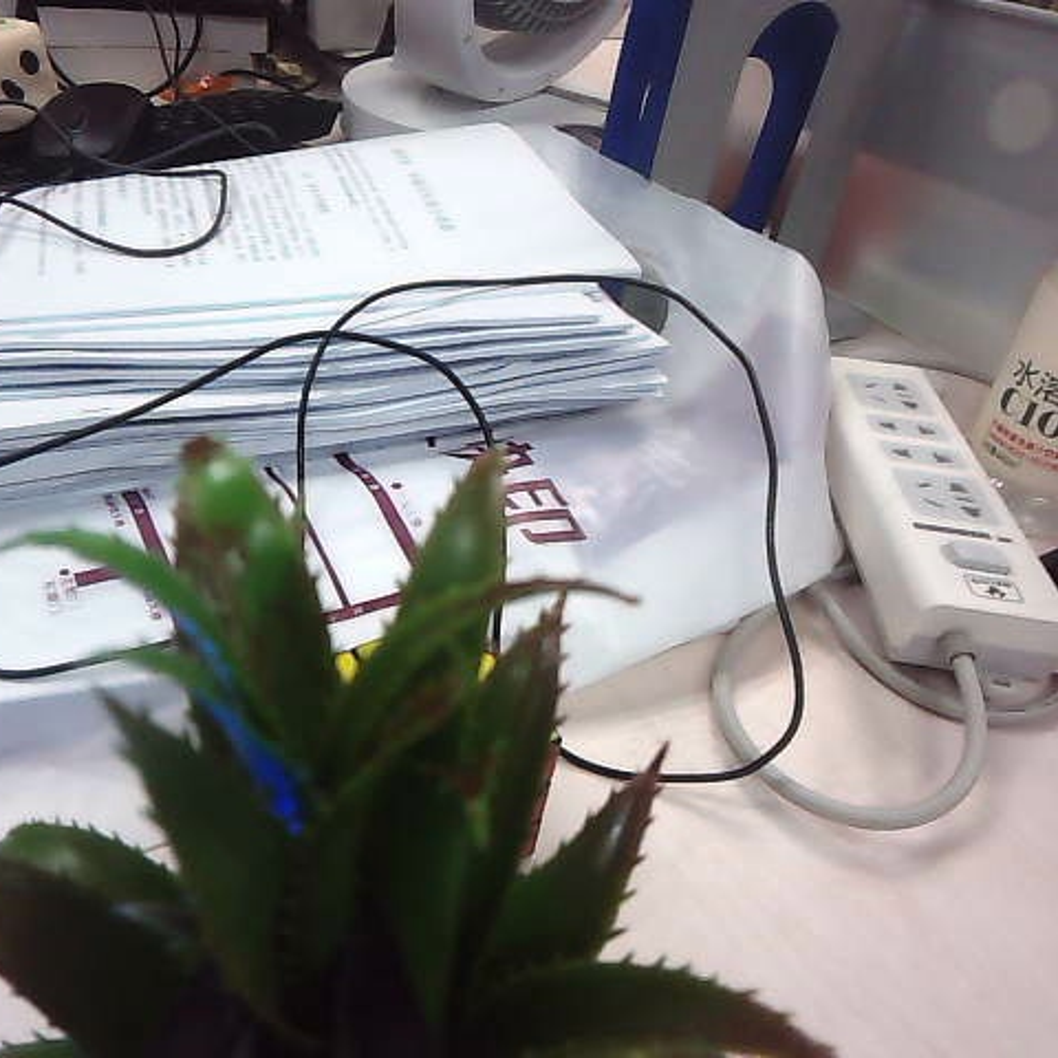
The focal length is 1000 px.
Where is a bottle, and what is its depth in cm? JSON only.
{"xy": [1052, 422], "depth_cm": 42.5}
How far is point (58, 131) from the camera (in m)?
0.599
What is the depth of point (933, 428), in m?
0.448
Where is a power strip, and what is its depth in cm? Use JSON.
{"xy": [942, 519], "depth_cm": 39.0}
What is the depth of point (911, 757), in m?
0.353
